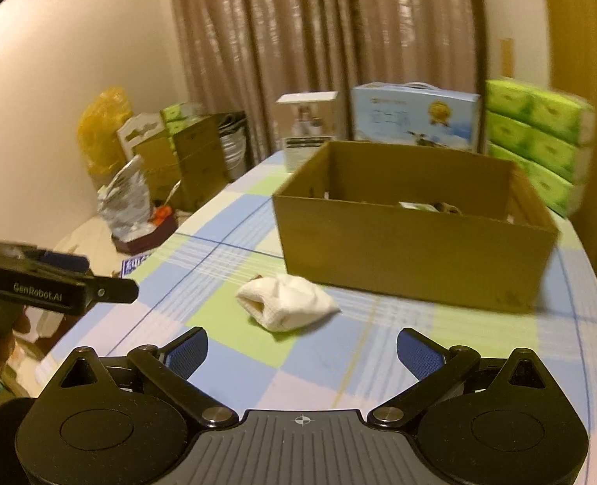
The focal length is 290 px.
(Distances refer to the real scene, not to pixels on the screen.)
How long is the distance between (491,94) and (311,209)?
57.3 cm

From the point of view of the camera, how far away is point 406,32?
1.046 metres

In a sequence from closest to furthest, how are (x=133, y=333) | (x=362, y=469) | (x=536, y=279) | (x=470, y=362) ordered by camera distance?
(x=362, y=469)
(x=470, y=362)
(x=536, y=279)
(x=133, y=333)

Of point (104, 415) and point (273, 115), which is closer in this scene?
point (104, 415)

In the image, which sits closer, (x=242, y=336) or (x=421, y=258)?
(x=421, y=258)

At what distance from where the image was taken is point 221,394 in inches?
10.55

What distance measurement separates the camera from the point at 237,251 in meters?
0.476

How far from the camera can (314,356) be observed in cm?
29.8

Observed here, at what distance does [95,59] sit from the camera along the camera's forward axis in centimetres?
115.2

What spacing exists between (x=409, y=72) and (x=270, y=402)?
1.449 meters

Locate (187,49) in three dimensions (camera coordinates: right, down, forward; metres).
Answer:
(-0.739, -1.298, 1.538)

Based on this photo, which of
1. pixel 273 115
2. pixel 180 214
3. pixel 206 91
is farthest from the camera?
pixel 206 91

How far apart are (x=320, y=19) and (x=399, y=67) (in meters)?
0.468

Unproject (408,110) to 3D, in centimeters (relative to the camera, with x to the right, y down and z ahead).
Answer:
(22.8, -28.0, 54.0)

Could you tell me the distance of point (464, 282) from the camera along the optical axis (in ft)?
0.971

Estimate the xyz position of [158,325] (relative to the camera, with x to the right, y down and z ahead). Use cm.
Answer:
(-19.2, 11.0, 35.7)

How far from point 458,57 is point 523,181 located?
1167mm

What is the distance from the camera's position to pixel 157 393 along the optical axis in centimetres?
6.3

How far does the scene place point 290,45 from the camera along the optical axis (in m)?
1.341

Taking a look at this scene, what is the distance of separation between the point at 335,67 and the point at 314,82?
167mm

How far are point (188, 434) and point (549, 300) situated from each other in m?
0.447

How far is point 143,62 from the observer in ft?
4.786

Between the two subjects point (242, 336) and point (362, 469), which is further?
point (242, 336)
